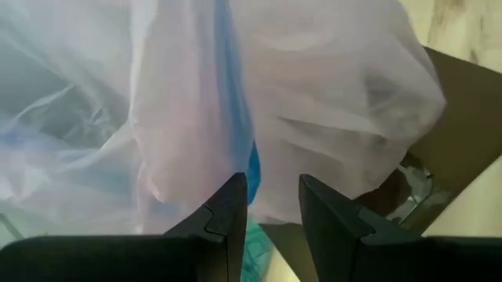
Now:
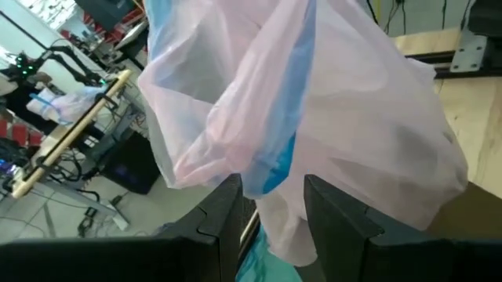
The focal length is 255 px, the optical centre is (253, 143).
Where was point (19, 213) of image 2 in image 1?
out of view
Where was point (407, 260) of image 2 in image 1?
on the gripper
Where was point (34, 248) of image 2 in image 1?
on the gripper
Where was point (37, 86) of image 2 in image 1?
out of view
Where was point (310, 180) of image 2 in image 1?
on the gripper
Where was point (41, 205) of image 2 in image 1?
out of view
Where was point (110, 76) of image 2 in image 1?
out of view
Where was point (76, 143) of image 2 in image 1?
out of view
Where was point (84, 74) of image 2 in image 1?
out of view
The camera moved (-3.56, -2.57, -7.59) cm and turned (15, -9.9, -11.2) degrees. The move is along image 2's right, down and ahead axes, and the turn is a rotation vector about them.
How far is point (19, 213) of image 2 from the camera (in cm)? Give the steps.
In image 1: out of view, so can't triangulate
Depth by eye ≈ 411.2 cm
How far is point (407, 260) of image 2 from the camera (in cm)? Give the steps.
In image 1: it moves with the camera, so can't triangulate
Depth by eye ≈ 4.6 cm
